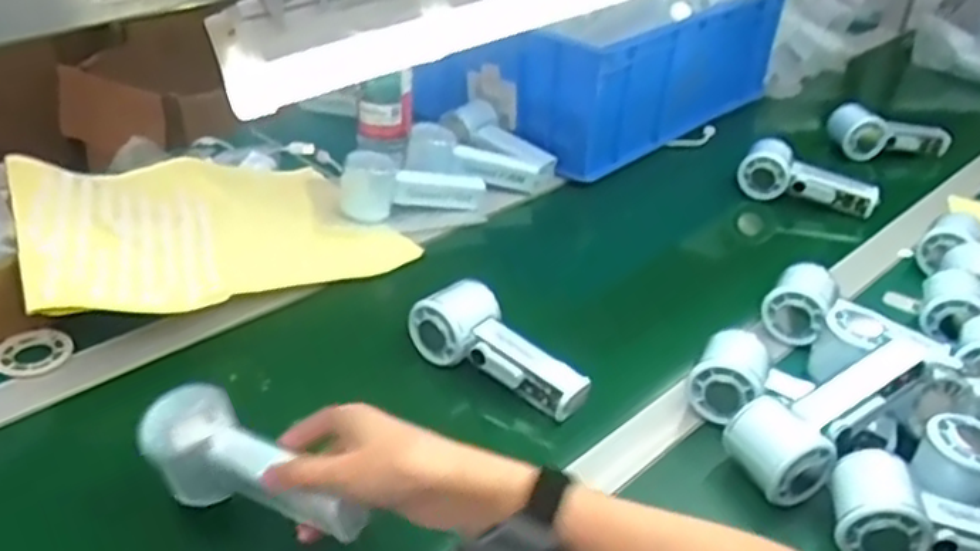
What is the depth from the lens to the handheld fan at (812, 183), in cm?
101.5
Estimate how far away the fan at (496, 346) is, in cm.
71.6
